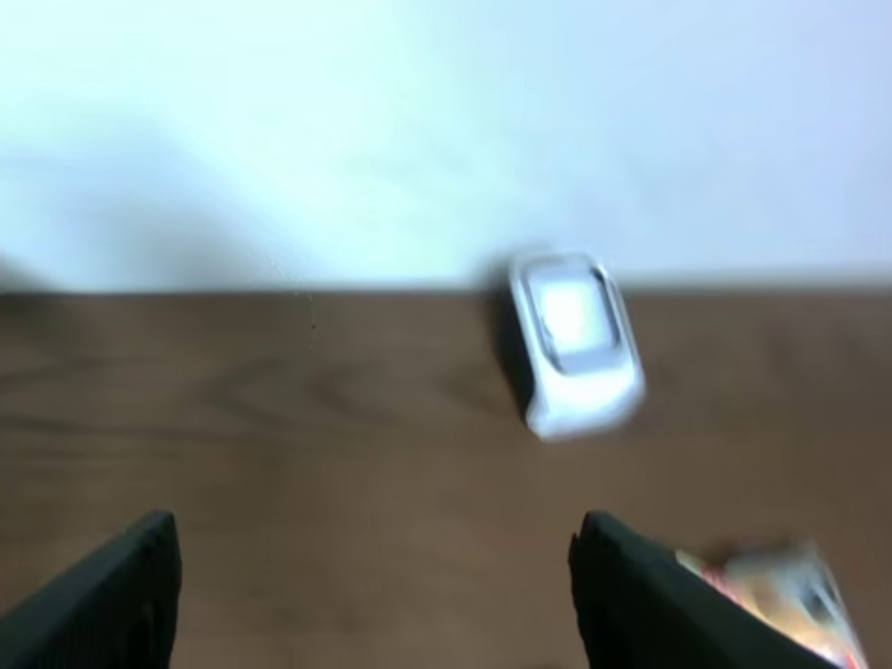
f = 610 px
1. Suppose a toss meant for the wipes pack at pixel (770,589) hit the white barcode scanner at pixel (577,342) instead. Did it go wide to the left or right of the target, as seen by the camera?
left
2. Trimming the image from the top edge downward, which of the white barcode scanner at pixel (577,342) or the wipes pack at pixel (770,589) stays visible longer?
the wipes pack
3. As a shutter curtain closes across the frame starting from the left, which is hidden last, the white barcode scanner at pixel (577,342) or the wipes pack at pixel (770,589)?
the wipes pack
